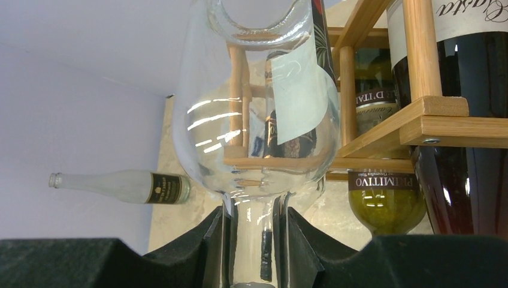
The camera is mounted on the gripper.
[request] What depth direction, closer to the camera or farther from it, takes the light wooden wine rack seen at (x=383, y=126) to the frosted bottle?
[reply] farther
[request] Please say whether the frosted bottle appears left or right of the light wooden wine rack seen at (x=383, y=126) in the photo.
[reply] left
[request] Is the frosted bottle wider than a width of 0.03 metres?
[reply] yes
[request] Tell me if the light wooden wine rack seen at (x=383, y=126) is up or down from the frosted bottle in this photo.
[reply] up
